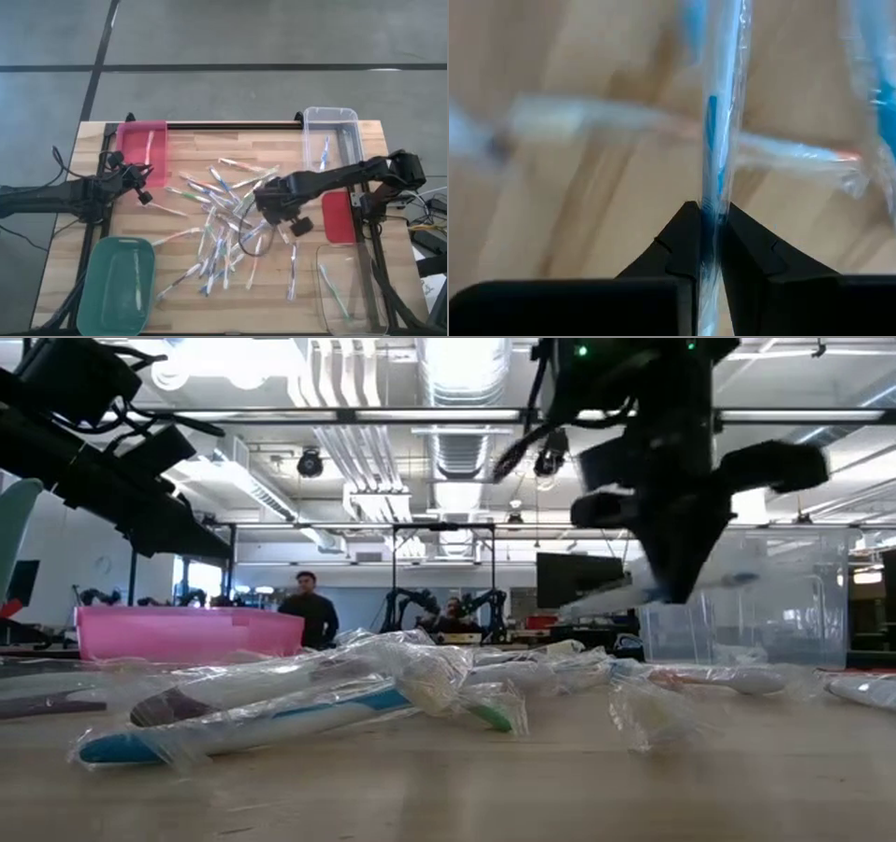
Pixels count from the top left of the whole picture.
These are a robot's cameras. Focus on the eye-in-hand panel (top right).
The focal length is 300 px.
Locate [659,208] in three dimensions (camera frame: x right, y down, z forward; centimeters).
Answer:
(-0.8, 2.4, 17.8)

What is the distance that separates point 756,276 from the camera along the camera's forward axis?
6.4 cm

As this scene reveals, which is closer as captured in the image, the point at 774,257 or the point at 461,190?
the point at 774,257

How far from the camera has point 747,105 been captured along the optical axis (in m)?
0.156

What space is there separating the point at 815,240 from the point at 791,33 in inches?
4.98

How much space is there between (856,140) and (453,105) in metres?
0.211

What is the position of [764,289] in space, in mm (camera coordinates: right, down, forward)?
(19, 24, 60)

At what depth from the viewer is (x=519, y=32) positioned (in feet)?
0.463

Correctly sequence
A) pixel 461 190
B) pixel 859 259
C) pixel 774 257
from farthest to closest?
pixel 859 259 > pixel 461 190 > pixel 774 257

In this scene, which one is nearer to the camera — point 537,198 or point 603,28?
point 603,28

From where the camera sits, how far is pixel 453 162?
6.36 inches

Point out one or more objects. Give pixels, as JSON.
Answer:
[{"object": "wrapped white-and-blue toothbrush", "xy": [711, 140]}]

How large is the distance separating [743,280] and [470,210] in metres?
0.165

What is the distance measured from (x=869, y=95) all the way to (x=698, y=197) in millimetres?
105

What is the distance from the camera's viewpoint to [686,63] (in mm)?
148

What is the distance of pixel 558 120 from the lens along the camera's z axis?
15.1cm

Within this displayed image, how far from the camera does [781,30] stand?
14.4 centimetres

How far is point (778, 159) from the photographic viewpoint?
163mm
